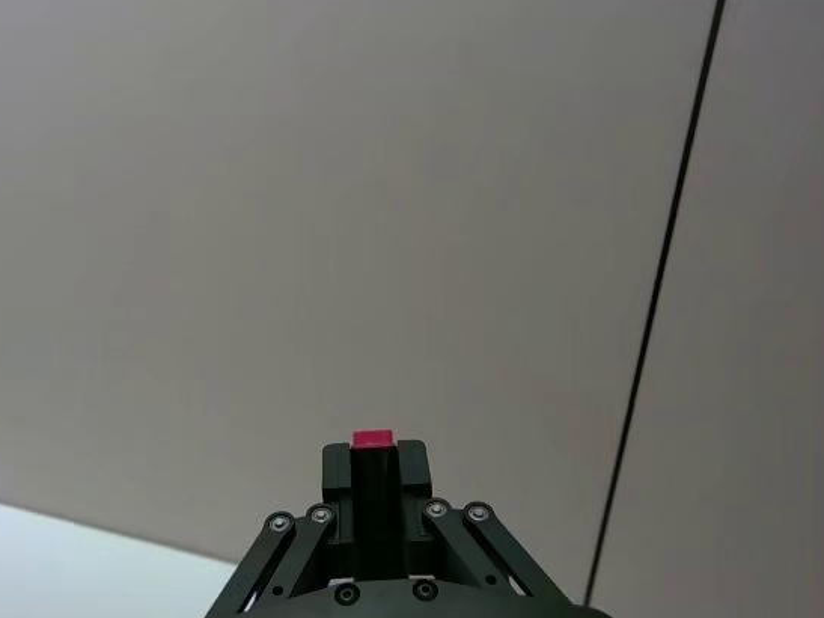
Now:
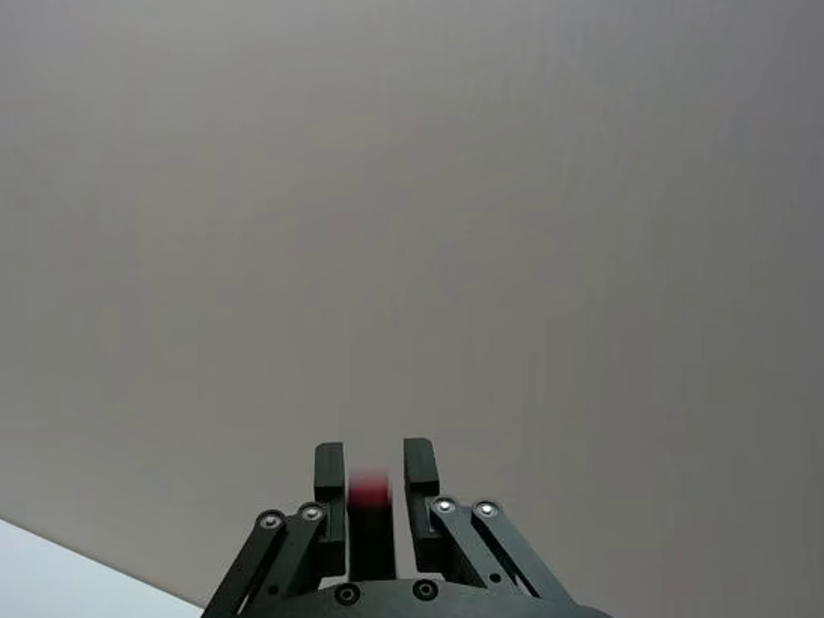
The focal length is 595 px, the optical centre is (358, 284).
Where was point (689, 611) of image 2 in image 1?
[480, 485]
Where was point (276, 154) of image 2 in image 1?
[58, 106]
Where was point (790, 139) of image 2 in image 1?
[548, 73]
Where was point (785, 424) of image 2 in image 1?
[548, 337]
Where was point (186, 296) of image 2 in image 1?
[6, 259]
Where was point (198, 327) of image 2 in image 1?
[26, 289]
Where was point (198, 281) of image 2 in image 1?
[13, 243]
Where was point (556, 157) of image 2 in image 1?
[336, 99]
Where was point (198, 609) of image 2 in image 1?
[91, 527]
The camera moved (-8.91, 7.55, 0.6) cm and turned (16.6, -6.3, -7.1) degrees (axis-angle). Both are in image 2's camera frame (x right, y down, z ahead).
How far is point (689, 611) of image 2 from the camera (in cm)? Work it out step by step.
In image 1: (480, 485)
Lens distortion: small
Without the rotation = (480, 485) rotated by (-16.6, 6.3, 7.1) degrees = (534, 737)
Shift in x = 534 - 689 = -155 px
Pixels from centre = 534 - 358 = 176 px
Depth = (focal length × move right - pixels from centre × move ahead) / shift = (595 × (-8.91) - 176 × 0.6) / (-155) = (-5301.45 - 105.6) / (-155) = -5407.05 / (-155) = 34.9 cm
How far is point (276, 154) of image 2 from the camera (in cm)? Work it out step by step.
In image 1: (58, 106)
Lens distortion: small
Without the rotation = (58, 106) rotated by (-16.6, 6.3, 7.1) degrees = (160, 259)
Shift in x = 160 - 276 = -116 px
Pixels from centre = 160 - 358 = -198 px
Depth = (focal length × move right - pixels from centre × move ahead) / shift = (595 × (-8.91) - (-198) × 0.6) / (-116) = (-5301.45 - (-118.8)) / (-116) = -5182.65 / (-116) = 44.7 cm
